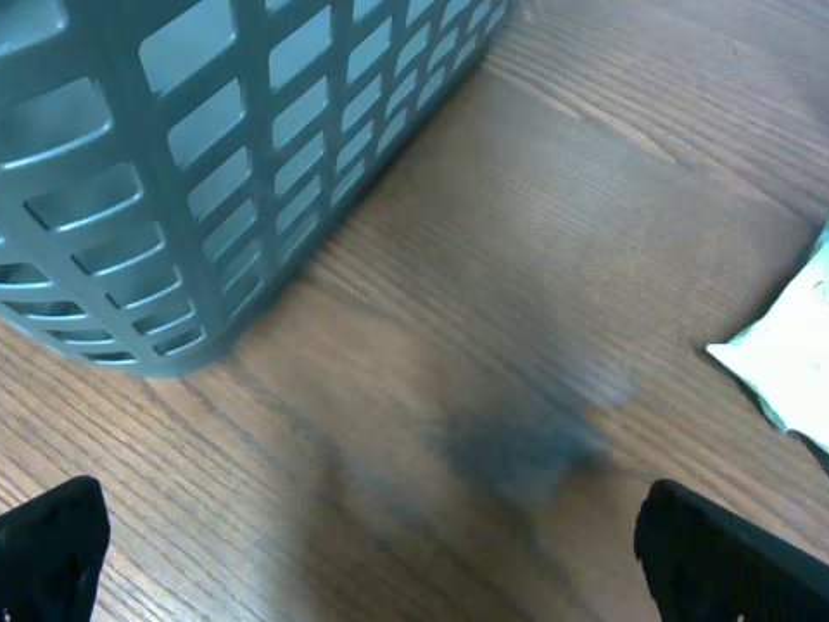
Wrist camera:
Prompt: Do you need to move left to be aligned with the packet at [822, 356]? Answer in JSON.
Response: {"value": false}

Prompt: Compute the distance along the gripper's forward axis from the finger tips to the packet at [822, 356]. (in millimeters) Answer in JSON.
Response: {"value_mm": 144}

